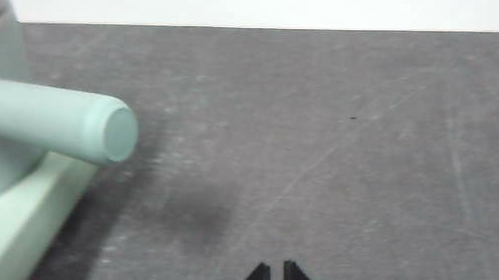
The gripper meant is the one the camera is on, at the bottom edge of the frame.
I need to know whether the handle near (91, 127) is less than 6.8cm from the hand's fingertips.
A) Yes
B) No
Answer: B
